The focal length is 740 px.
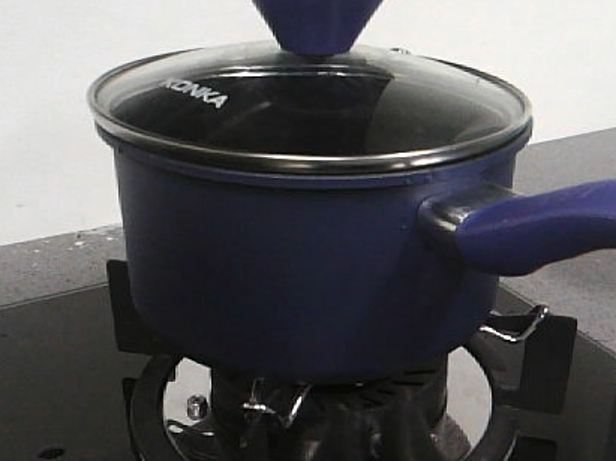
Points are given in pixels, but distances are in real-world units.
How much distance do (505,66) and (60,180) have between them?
400 mm

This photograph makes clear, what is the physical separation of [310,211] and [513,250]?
61 millimetres

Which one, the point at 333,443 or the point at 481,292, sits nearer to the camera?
the point at 333,443

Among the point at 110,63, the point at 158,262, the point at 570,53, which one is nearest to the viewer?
the point at 158,262

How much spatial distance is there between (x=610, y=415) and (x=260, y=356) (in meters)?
0.20

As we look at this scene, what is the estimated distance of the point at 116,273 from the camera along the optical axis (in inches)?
13.92

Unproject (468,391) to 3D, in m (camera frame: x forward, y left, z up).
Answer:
(0.347, -0.077, -0.077)

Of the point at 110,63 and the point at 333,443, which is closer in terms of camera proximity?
the point at 333,443

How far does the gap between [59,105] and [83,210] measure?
0.07 meters

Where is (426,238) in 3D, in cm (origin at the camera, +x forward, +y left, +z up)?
(22.8, -3.7, -0.3)

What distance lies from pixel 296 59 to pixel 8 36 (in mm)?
257

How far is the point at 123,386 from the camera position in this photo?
37.1cm

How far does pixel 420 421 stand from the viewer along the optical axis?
0.10 metres

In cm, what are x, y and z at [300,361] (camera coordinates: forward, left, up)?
(25.2, 0.3, -4.5)

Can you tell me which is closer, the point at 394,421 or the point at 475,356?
the point at 394,421

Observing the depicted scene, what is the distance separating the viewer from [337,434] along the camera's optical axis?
3.86 inches

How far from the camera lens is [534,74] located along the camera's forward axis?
0.70m

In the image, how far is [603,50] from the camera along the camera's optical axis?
73.4 centimetres

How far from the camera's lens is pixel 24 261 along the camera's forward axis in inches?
19.43

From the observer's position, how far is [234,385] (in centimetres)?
30.2

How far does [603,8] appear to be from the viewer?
0.71 metres

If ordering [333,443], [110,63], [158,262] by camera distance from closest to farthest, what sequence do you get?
[333,443] < [158,262] < [110,63]

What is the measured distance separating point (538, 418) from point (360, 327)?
147 mm
